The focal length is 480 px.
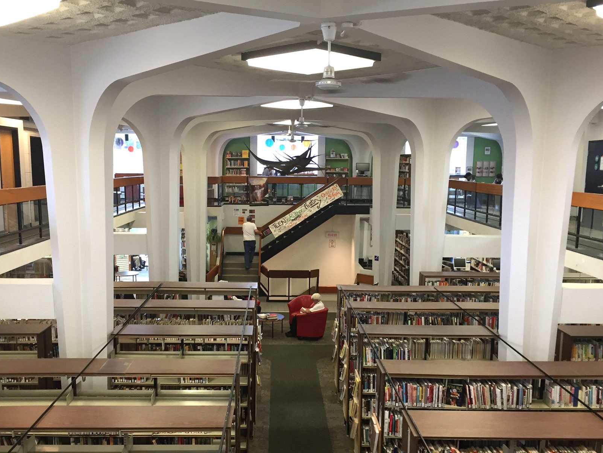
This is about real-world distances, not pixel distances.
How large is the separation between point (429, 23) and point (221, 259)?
472 inches

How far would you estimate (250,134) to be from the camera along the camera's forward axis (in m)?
19.1

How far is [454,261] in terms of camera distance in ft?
48.6

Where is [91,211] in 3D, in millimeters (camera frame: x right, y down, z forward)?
(-2323, -161, 5261)

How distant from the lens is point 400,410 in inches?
176

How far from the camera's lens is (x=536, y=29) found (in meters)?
4.41

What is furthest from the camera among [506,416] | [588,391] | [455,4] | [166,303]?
[166,303]

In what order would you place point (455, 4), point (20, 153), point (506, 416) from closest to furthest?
point (455, 4) < point (506, 416) < point (20, 153)

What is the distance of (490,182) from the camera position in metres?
21.3

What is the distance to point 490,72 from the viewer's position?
186 inches

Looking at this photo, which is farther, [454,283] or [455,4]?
[454,283]

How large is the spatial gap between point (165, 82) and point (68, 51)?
170cm

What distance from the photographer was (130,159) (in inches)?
840

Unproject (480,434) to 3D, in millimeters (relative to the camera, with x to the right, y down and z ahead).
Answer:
(1367, 1590, 3759)

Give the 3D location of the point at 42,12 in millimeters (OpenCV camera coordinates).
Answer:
(-1993, -1647, 3646)

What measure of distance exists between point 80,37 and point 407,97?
5.07m

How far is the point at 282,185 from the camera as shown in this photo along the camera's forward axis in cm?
1711

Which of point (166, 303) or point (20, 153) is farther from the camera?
point (20, 153)

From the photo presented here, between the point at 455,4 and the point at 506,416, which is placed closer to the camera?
the point at 455,4

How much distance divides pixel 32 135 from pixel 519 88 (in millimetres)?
12560

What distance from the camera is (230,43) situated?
13.1 ft

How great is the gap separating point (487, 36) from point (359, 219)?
12131 millimetres

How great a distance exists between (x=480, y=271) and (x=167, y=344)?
288 inches
